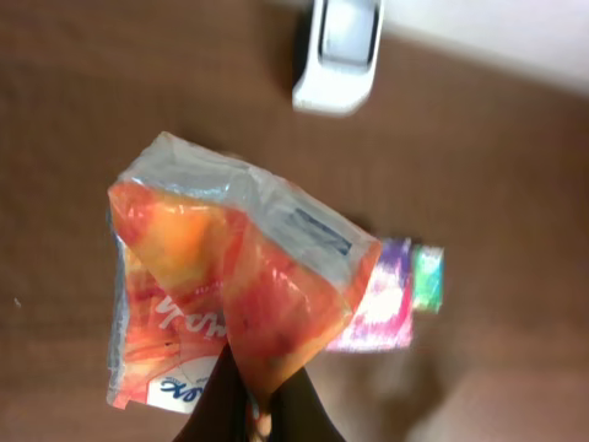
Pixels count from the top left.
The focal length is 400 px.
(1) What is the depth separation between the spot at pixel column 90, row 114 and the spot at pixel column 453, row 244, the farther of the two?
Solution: 0.200m.
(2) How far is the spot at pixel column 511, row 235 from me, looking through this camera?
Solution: 0.665m.
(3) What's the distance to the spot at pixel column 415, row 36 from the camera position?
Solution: 0.608m.
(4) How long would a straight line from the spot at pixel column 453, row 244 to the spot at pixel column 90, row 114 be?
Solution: 0.517m.
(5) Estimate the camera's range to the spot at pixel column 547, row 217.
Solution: 0.709m.
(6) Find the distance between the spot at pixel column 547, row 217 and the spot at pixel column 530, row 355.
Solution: 0.232m.
